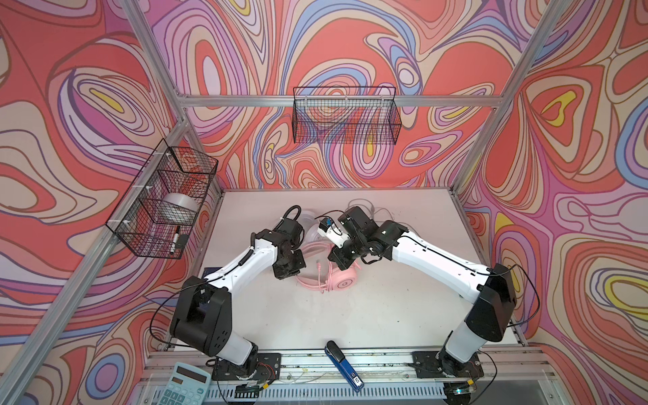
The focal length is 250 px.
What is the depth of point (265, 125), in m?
1.028
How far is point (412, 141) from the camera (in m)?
1.099
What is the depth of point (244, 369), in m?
0.643
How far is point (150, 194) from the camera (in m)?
0.740
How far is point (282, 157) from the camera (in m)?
1.149
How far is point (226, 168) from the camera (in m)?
1.178
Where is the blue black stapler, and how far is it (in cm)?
(332, 350), 72.9 cm
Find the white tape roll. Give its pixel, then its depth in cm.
(180, 208), 70.6 cm
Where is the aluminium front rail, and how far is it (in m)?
(297, 373), 0.736 m
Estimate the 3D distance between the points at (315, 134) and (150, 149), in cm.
59.5
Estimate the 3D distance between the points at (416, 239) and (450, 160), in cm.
81.3
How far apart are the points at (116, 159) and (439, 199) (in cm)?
125.9
